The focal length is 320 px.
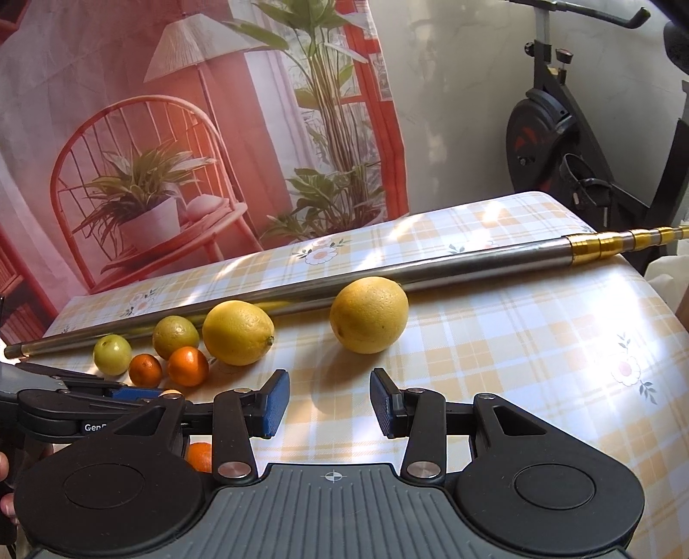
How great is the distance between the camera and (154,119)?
507mm

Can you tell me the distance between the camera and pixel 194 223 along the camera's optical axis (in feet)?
2.163

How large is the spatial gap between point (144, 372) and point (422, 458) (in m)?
0.280

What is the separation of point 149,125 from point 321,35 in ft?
1.497

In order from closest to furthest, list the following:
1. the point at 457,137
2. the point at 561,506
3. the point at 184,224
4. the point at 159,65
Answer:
the point at 561,506
the point at 159,65
the point at 184,224
the point at 457,137

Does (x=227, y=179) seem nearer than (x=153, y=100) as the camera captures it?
No

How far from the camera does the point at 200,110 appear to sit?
0.549 m

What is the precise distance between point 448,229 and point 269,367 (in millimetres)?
252

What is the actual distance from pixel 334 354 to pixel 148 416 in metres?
0.188

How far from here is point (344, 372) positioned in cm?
23.8

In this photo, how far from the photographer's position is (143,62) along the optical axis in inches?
16.78

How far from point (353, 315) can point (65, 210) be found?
0.657 metres

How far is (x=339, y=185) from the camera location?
81.7cm

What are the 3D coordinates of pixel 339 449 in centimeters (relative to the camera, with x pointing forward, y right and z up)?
(19.1, 0.6, -9.6)

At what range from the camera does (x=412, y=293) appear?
27.9cm

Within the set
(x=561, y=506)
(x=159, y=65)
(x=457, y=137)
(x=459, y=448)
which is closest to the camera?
(x=561, y=506)

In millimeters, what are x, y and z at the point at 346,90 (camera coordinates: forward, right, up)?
(692, 44, 534)

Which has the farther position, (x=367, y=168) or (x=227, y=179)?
(x=367, y=168)

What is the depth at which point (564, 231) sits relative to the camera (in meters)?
0.292

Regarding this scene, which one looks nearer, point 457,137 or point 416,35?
point 416,35

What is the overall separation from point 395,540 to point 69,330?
24.03 inches

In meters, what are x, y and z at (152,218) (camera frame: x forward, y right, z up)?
(0.602, -0.381, 0.177)

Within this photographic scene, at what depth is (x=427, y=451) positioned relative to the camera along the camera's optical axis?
2.52 inches
